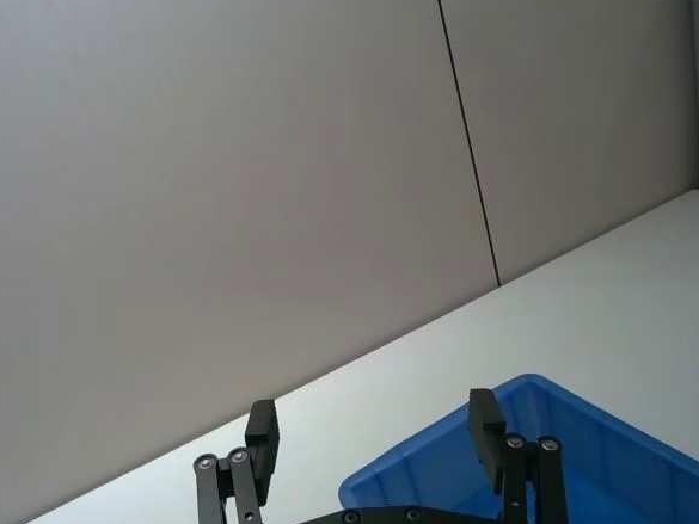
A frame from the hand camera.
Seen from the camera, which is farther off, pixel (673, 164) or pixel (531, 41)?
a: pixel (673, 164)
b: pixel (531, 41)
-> a
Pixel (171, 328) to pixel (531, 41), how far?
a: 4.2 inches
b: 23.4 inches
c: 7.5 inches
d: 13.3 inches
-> b
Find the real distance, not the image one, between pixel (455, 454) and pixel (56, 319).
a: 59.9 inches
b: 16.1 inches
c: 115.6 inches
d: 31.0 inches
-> b
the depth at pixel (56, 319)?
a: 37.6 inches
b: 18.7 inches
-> b
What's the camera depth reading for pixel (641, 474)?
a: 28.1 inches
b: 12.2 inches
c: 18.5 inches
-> b
